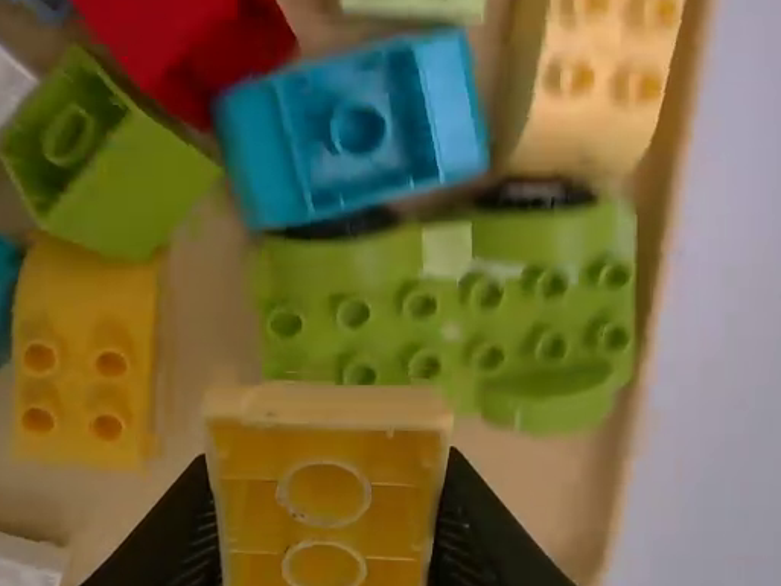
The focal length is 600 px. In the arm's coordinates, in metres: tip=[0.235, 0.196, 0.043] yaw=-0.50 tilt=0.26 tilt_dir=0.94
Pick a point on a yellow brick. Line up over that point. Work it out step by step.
Yellow brick: pixel (326, 423)
Where the gripper would land: (326, 484)
Gap right in the image ≈ 0.000 m
Gap up in the image ≈ 0.019 m
Image right, in the arm's axes = (cos(yaw), sin(yaw)) = (cos(-0.50), sin(-0.50)) = (0.878, -0.479)
Image up, in the arm's axes = (-sin(yaw), cos(yaw)) = (0.479, 0.878)
Move = gap right × image right + gap up × image up = 0.000 × (0.878, -0.479) + 0.019 × (0.479, 0.878) = (0.009, 0.017) m
New position = tip + move = (0.235, 0.196) + (0.009, 0.017) = (0.244, 0.213) m
Length of the move = √(0.009² + 0.017²) = 0.019 m
Lined up before the move (within 0.02 m)? 0.019 < 0.02, so yes
